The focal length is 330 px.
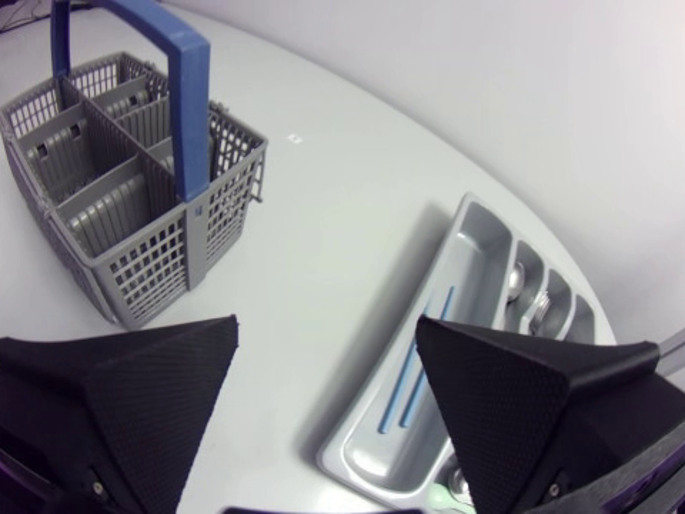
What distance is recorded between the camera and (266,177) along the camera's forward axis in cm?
36.0

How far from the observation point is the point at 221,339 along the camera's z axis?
0.09 m

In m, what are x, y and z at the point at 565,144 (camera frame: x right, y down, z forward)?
(0.424, -0.204, 0.480)

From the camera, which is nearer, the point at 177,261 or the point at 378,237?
the point at 177,261

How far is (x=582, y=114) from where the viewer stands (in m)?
0.43

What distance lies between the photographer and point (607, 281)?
0.59m

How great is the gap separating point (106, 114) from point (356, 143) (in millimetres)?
354

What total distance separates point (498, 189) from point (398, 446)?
49.8 cm

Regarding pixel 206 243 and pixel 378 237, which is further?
pixel 378 237

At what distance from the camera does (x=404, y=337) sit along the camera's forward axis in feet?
0.84

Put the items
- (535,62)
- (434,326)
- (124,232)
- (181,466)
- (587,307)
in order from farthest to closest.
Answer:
(535,62) > (587,307) > (124,232) > (434,326) > (181,466)

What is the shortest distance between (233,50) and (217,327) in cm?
63.0

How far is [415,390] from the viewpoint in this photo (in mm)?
278

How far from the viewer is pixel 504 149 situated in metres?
0.55

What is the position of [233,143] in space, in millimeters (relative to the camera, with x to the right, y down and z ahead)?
(-84, -87, 229)

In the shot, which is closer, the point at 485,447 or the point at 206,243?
the point at 485,447

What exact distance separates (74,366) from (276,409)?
219 mm

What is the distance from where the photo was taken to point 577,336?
37.9 centimetres

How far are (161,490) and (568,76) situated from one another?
666mm

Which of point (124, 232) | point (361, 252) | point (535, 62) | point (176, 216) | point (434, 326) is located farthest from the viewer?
point (535, 62)

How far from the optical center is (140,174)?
188 mm

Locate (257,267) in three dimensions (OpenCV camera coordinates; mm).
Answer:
(-79, 10, 295)

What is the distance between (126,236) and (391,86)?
555mm
